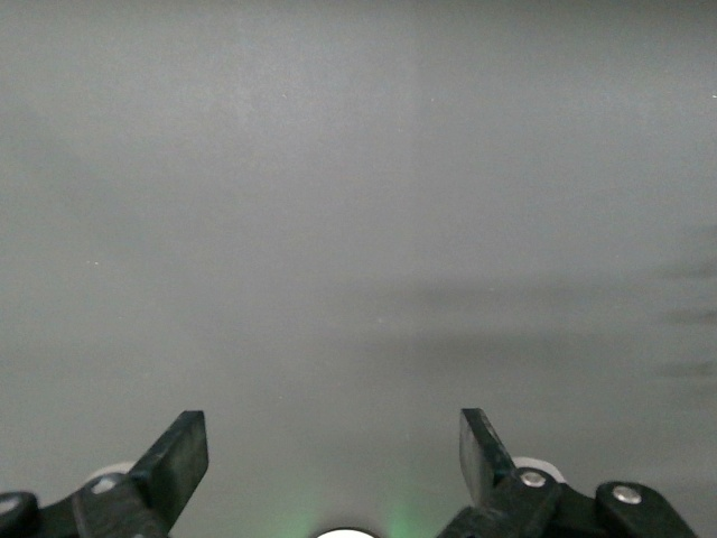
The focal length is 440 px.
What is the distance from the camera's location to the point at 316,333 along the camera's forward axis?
1.971ft

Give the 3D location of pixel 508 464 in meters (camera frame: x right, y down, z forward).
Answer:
(0.039, 0.051, 0.116)

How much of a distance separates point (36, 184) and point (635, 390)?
86.4 cm

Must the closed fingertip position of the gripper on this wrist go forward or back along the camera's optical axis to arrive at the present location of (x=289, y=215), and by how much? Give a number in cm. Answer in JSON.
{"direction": "forward", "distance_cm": 39.9}

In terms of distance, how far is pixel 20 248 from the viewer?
0.57m

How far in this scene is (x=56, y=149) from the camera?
54.4cm

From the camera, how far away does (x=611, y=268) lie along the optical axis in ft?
1.90

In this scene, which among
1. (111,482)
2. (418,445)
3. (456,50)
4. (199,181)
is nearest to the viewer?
(111,482)

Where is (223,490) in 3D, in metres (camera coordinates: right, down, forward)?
(-0.212, 0.332, 0.662)

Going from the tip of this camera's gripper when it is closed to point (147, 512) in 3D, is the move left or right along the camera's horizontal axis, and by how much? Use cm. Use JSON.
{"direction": "left", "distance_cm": 3.5}

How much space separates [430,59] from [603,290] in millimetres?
378

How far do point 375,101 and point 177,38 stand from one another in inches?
9.78

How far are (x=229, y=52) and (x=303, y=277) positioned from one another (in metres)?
0.29

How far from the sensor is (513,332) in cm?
59.9

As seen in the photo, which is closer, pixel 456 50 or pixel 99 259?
pixel 456 50

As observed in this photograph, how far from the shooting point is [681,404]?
0.62 m

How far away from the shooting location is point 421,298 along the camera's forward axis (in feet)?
1.93

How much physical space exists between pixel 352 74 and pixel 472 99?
14.9cm

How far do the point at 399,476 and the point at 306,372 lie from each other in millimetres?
219

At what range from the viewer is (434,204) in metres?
0.56

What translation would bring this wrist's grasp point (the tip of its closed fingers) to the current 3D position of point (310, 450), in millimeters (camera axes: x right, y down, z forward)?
(-66, 200, 480)

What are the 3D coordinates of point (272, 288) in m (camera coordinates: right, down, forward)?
(-0.120, 0.020, 0.586)

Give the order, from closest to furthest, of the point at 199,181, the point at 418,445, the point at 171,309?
the point at 199,181
the point at 171,309
the point at 418,445

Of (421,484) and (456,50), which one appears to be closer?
(456,50)

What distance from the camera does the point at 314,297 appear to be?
0.59m

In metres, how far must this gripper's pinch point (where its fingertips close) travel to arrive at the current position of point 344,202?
0.42

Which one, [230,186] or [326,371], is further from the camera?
[326,371]
